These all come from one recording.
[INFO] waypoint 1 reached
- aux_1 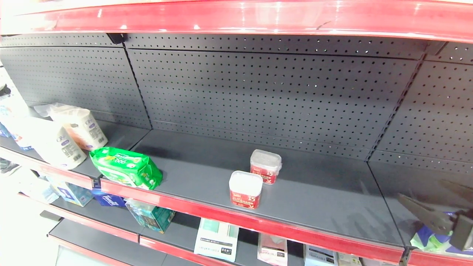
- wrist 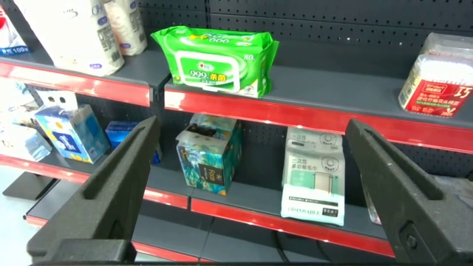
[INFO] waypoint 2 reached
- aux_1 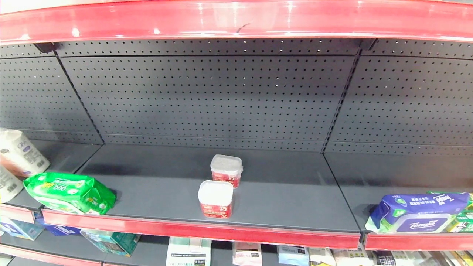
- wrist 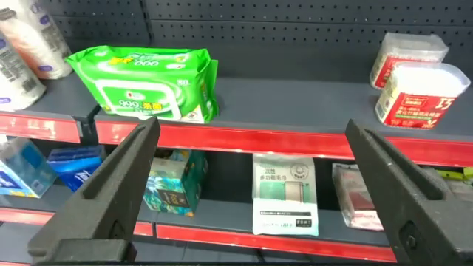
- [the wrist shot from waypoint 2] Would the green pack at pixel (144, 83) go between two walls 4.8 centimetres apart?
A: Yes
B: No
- B
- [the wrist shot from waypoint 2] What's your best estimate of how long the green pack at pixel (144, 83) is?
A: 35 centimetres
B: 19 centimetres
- B
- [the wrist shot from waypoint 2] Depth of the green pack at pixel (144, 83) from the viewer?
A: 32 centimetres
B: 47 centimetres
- A
